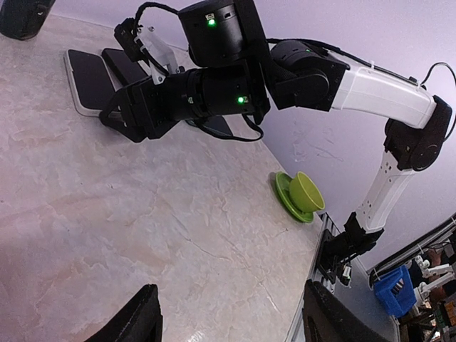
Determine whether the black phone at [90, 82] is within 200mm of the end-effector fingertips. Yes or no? No.
